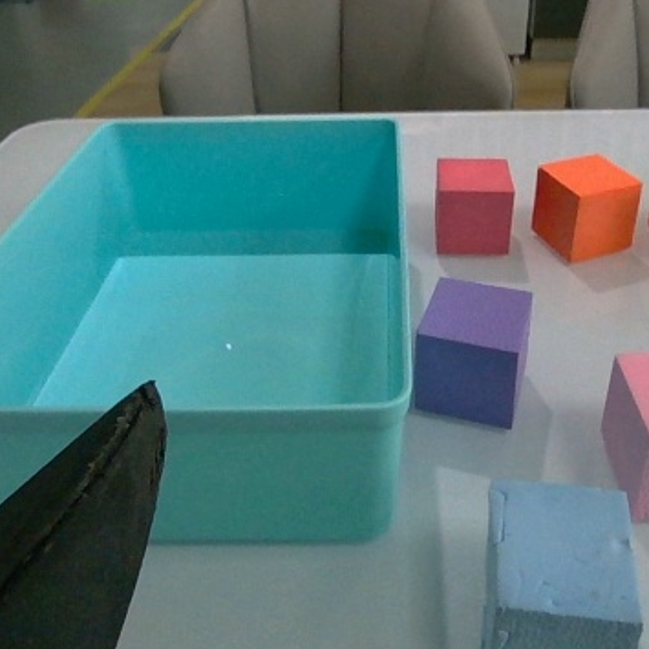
(1) Quick check: is the blue block seen at (562, 567) on the right side of the gripper?
Solution: Yes.
(2) What's the vertical direction in the image for the gripper to retreat from the blue block seen at (562, 567)?
Solution: Up.
